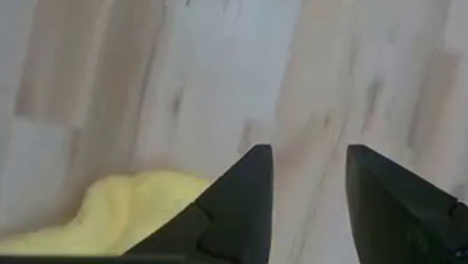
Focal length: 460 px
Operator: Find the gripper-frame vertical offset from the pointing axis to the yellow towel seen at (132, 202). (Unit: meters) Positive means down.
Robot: 0.131
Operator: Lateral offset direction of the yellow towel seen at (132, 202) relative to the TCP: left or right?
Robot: left
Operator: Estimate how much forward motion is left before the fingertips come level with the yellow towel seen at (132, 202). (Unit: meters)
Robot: 0.167
